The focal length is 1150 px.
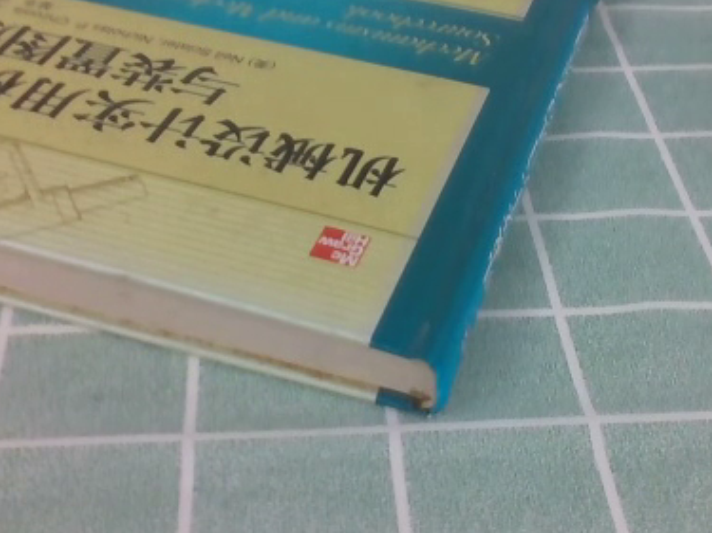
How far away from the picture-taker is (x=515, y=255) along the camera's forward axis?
0.327 meters

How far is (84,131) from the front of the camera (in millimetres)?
330

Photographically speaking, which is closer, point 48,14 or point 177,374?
point 177,374

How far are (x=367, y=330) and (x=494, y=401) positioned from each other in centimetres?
3.8

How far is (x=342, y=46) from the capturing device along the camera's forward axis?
1.205 ft

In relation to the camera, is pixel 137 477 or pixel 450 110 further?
pixel 450 110

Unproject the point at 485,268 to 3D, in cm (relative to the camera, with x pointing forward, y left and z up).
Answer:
(29.8, -3.4, 0.0)

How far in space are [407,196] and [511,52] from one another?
3.22 inches

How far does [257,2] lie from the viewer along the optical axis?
0.386 metres

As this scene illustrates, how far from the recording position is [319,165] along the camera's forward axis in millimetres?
321

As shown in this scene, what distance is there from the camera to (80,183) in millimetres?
313

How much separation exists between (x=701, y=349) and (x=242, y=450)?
0.401ft

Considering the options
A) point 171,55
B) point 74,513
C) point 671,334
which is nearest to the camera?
point 74,513

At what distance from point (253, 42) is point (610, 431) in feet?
0.560

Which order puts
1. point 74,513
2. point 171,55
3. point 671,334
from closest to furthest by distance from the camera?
point 74,513 → point 671,334 → point 171,55

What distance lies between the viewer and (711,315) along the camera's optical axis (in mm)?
309

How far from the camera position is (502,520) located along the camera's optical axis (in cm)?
25.9

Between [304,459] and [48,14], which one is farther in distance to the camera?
[48,14]

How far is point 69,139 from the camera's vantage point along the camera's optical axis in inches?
12.88

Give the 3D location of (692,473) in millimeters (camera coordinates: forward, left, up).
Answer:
(270, -79, -49)

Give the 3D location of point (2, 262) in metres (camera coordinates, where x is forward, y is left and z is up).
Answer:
(0.300, 0.091, 0.001)

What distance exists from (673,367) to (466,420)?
0.057 m

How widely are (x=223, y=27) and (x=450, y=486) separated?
18.0 centimetres
